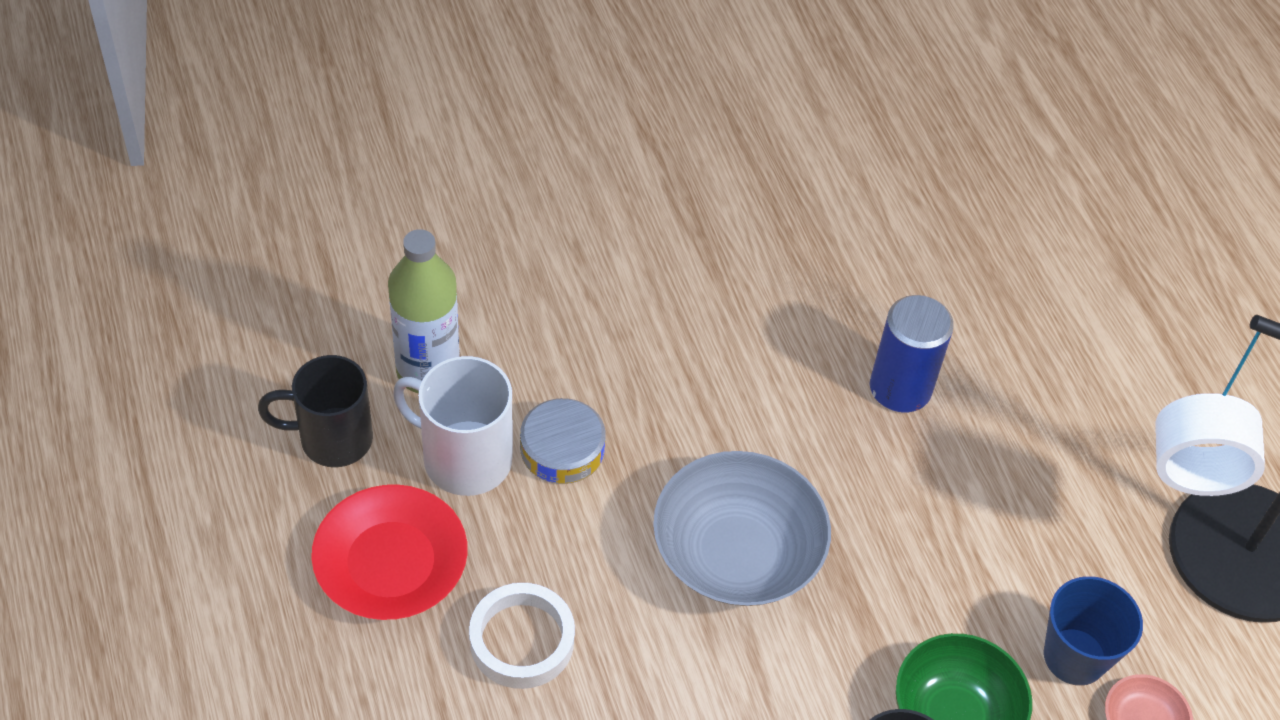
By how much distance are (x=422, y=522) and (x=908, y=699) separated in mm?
493

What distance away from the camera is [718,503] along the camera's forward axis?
1.797 meters

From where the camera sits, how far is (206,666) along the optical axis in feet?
5.491

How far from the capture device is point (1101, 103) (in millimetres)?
2160

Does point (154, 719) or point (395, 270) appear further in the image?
point (395, 270)

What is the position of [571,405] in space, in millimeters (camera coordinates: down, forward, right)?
(46, 1823, -69)

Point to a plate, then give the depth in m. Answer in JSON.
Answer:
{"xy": [389, 552], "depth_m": 1.749}

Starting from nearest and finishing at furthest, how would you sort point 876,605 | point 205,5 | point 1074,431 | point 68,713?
point 68,713, point 876,605, point 1074,431, point 205,5

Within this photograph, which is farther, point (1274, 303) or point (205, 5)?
point (205, 5)

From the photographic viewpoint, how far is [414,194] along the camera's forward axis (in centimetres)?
201.9

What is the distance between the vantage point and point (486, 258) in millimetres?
1972

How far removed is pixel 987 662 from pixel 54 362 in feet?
3.213

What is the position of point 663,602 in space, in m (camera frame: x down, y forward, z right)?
(0.232, 1.738, 0.022)

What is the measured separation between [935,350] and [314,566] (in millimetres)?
638

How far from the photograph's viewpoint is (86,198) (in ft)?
6.529

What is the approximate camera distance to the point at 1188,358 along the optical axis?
194.4 cm

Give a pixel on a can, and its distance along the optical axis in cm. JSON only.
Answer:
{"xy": [562, 441], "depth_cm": 179.7}

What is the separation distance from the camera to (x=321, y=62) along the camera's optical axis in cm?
212.9

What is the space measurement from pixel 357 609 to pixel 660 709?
0.297m
